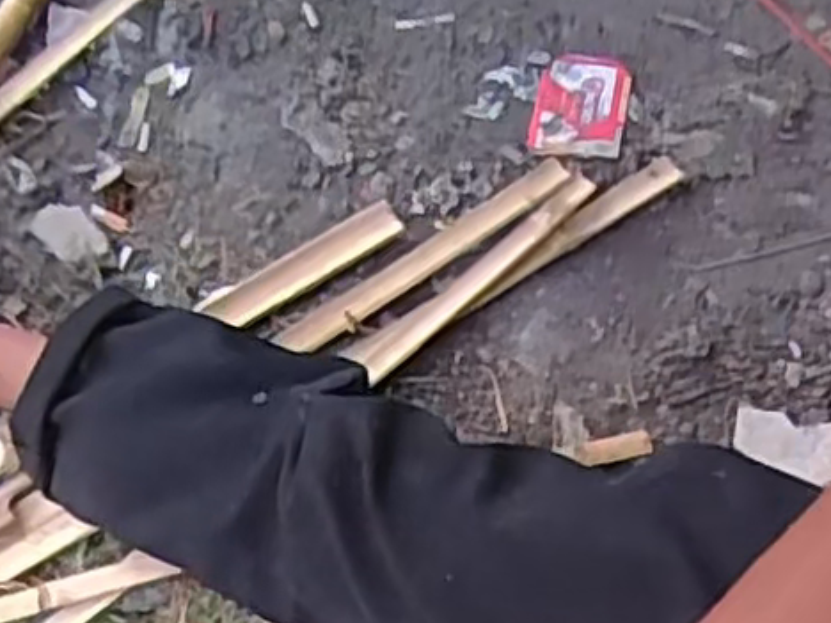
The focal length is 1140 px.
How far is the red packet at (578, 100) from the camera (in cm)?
94.4
